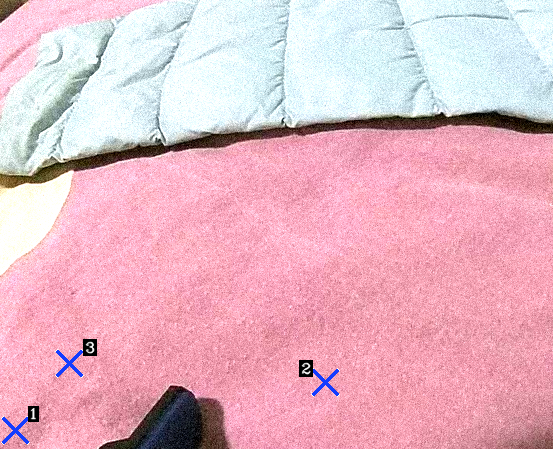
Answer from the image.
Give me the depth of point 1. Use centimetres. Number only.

11.6

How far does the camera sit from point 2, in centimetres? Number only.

10.9

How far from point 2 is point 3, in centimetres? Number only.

7.8

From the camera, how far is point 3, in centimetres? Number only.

12.9

